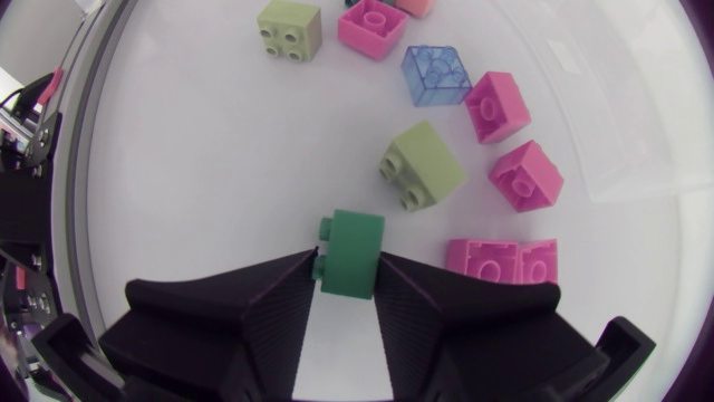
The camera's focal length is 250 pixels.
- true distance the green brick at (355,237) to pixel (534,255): 3.9 in
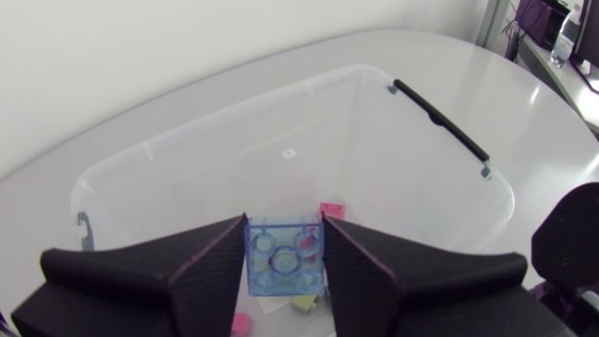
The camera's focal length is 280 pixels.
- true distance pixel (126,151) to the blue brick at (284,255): 6.0 in
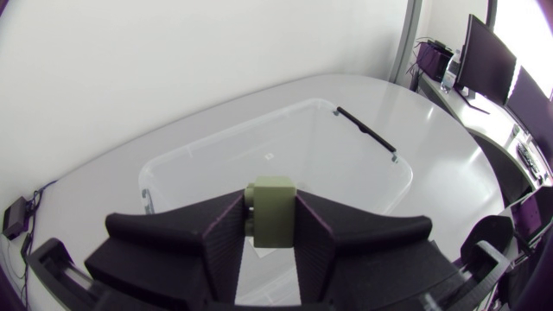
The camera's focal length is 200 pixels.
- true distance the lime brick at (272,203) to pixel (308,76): 29.6 in
